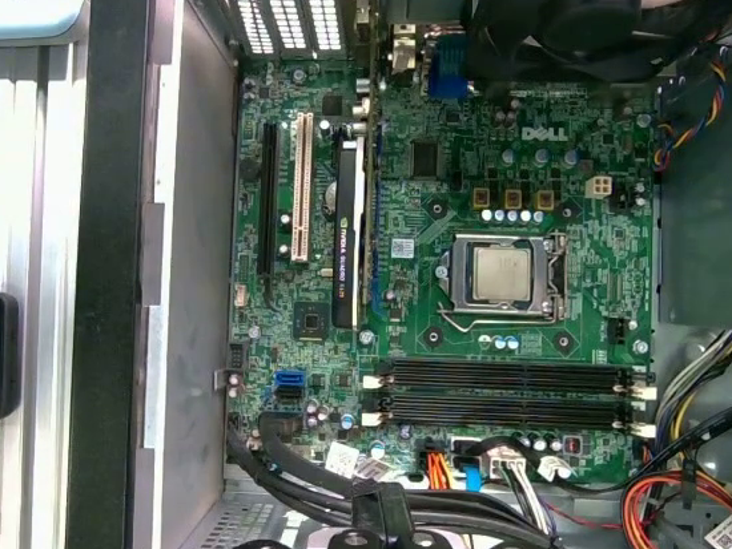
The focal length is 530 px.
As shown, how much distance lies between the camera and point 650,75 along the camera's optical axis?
257mm

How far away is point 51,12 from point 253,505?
315 mm

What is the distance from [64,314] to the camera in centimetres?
33.2

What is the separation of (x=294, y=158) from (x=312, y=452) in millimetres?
173

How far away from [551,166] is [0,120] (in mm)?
354

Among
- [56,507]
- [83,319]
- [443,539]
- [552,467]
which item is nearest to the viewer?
[443,539]

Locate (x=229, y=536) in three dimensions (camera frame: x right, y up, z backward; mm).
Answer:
(-69, -132, -258)

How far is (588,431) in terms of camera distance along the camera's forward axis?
1.002 ft

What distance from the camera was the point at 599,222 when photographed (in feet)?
1.022

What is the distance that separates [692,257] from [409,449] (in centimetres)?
18.8

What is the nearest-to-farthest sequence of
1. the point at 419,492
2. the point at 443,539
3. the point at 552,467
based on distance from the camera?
the point at 443,539
the point at 419,492
the point at 552,467

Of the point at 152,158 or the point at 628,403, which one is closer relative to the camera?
the point at 152,158

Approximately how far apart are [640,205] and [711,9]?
12.4 centimetres

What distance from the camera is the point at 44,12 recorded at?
0.307m

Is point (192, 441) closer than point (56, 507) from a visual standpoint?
Yes

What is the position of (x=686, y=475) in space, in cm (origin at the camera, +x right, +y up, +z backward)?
(16.2, -10.2, -26.7)

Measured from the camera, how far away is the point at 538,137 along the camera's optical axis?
1.028 feet

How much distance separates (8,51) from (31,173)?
0.085 meters

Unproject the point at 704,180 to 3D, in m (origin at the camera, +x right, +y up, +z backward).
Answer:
(0.176, 0.049, -0.279)

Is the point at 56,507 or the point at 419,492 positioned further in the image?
the point at 56,507

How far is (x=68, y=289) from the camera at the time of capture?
33.3cm

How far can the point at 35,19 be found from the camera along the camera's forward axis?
30.7 cm

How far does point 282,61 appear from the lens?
0.318m
